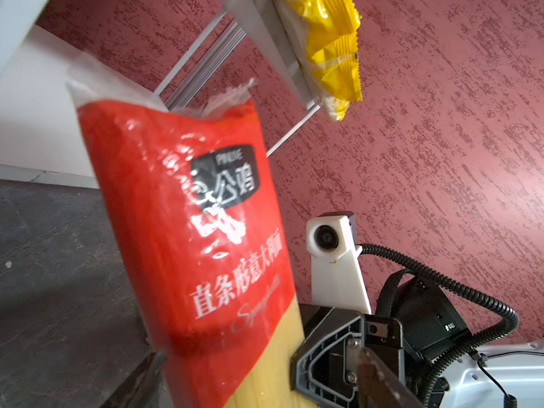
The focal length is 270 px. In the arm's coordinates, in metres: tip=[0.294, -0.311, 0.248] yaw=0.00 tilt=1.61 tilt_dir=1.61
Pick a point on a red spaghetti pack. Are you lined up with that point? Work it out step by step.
Red spaghetti pack: at (195, 223)
Spot straight below the gripper: (206, 403)
Gap right in the picture ~ -0.046 m
Gap up in the picture ~ 0.020 m
Picture right, in the arm's axes = (cos(yaw), sin(yaw)) = (cos(0.00), sin(0.00)) = (1.000, 0.000)
Picture up, in the arm's axes = (-sin(yaw), cos(yaw)) = (0.000, 1.000)
Move = gap right * picture right + gap up * picture up = -0.046 * (1.000, 0.000) + 0.020 * (0.000, 1.000) = (-0.046, 0.020) m
Target = tip + move = (0.294, -0.311) + (-0.046, 0.020) = (0.248, -0.291) m
Length of the move = sqrt((-0.046)**2 + 0.020**2) = 0.050 m
Lined up (within 0.02 m)? 0.050 >= 0.02, so no
